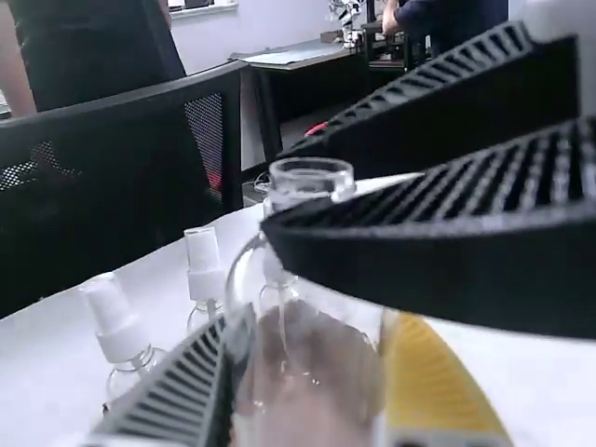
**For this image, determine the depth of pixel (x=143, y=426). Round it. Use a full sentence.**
Pixel (x=143, y=426) has a depth from the camera of 10 cm.

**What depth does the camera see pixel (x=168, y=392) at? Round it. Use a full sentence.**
The depth of pixel (x=168, y=392) is 11 cm.

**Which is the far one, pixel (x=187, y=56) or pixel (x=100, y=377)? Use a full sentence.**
Seen from the camera, of pixel (x=187, y=56) and pixel (x=100, y=377) the further one is pixel (x=187, y=56).

